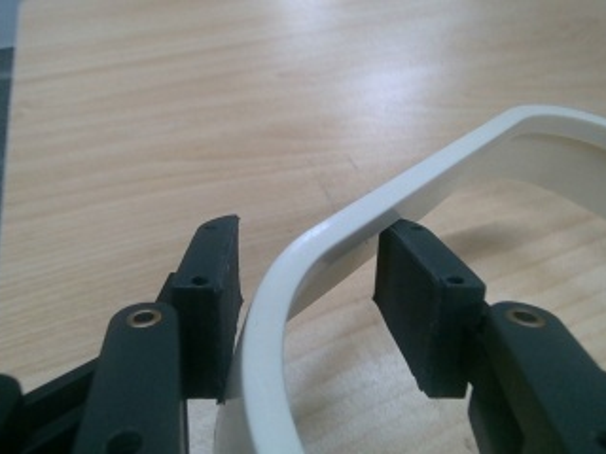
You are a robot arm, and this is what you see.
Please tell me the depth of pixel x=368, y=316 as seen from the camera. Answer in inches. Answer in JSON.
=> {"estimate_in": 6.4}
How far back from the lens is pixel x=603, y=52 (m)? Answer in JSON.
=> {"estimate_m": 0.299}
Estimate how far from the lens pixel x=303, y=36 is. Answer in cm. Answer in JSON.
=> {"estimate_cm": 29.1}
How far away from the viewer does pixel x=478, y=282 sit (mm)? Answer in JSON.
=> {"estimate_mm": 76}
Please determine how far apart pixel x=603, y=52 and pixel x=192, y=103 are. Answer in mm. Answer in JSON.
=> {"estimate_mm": 281}
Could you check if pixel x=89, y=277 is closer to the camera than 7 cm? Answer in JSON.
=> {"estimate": false}
